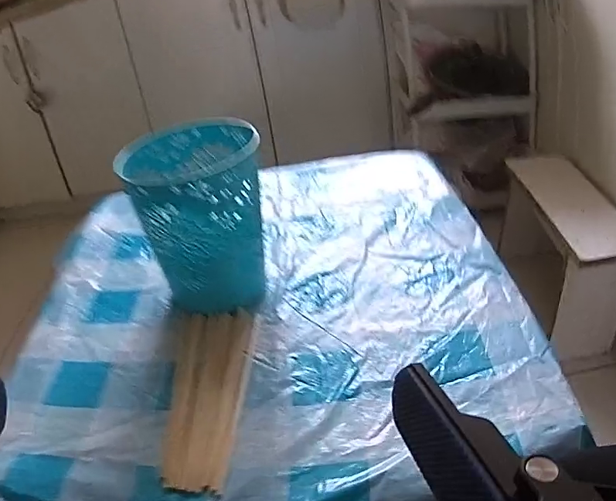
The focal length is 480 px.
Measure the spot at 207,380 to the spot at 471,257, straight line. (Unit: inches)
My estimate is 11.5 inches.
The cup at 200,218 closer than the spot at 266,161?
Yes.
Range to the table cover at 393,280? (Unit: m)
That's 0.473 metres.
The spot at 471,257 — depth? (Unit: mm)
Roughly 481 millimetres.
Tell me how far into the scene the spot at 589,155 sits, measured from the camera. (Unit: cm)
It's roughly 90.3 centimetres from the lens.
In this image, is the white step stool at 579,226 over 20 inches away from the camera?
Yes.
